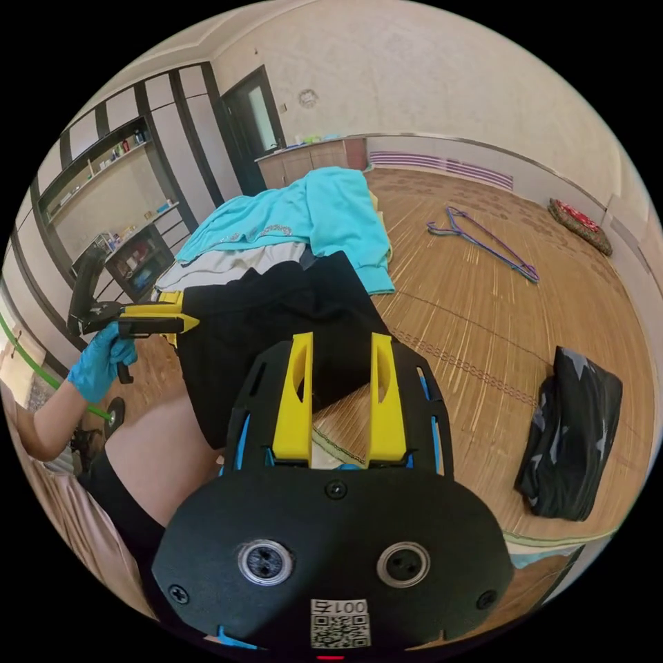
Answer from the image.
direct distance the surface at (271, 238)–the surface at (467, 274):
48.5 centimeters
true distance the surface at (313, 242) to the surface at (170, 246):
299.3 centimeters
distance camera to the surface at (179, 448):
23.4 centimeters
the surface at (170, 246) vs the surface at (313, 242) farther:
the surface at (170, 246)
